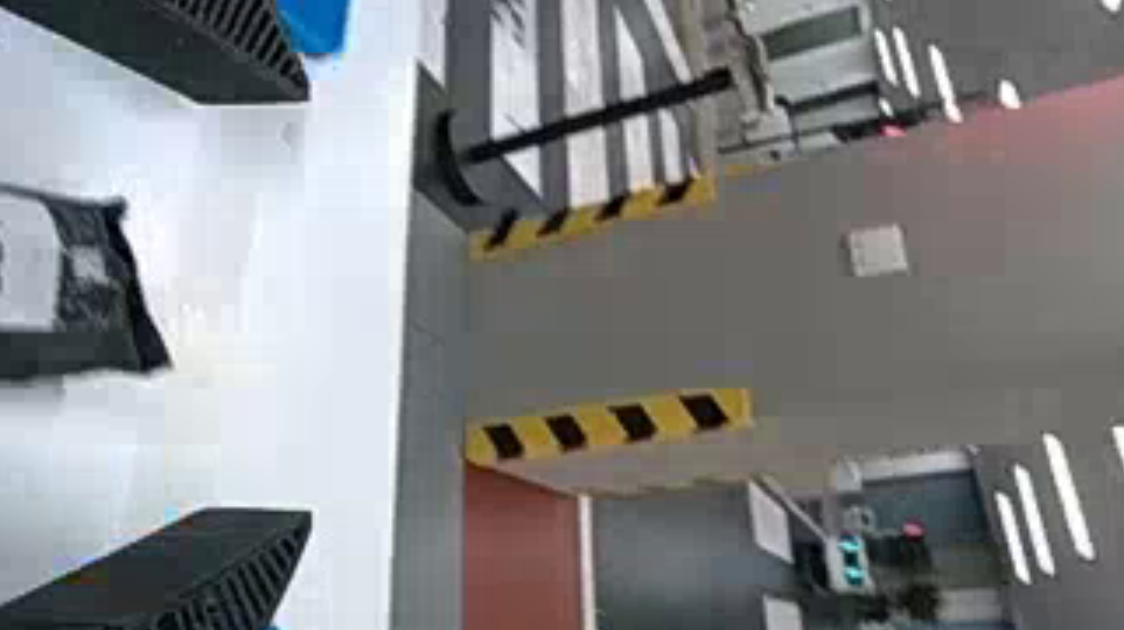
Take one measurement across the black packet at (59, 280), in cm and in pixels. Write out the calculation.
True size ≈ 7.6 cm
Endpoints: (59, 197), (59, 376)
Size in pixels = 376 − 197 = 179 px
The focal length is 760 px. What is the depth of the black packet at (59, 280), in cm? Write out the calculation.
Distance = focal length × true size ÷ size in pixels = 760 × 7.6 ÷ 179 = 32.3 cm
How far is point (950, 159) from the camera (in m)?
1.88
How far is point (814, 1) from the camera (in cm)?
975.0
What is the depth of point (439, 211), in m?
2.31
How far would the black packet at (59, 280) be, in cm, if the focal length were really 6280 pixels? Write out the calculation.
Distance = focal length × true size ÷ size in pixels = 6280 × 7.6 ÷ 179 = 266.6 cm
